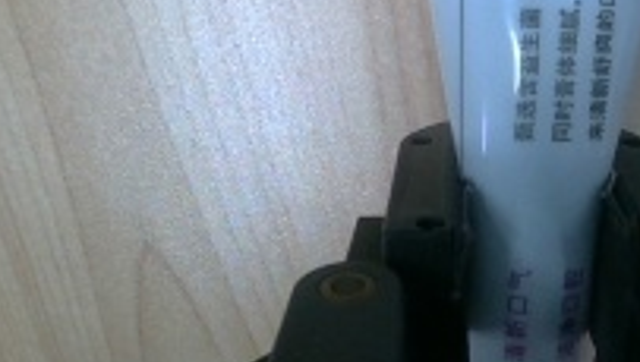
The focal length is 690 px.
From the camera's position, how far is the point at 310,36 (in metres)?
0.116

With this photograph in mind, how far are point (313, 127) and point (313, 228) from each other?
0.76 inches

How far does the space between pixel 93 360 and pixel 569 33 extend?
12.0cm

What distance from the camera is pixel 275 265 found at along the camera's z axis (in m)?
0.133

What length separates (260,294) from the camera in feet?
0.447

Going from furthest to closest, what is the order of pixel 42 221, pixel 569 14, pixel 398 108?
pixel 42 221
pixel 398 108
pixel 569 14

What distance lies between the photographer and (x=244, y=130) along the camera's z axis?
125 mm

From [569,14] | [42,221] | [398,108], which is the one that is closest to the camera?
[569,14]

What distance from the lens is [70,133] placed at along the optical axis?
0.131 metres

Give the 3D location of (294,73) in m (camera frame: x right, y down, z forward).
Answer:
(-0.004, -0.018, 0.119)

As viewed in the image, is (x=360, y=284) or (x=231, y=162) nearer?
(x=360, y=284)

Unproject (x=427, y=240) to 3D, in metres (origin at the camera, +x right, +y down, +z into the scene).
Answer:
(0.012, 0.006, 0.074)

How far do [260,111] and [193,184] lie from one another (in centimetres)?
1.9

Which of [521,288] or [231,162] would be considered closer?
[521,288]

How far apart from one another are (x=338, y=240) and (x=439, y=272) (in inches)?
2.17

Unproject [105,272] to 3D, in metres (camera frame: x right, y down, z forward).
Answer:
(-0.040, 0.017, 0.141)

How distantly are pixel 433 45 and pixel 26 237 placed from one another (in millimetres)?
84

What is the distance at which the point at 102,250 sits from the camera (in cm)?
13.9

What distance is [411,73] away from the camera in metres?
0.115

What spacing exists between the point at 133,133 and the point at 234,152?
0.018 metres

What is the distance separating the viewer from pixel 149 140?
0.129m

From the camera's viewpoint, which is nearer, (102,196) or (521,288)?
(521,288)

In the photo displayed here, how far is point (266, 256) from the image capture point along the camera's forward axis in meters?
0.133
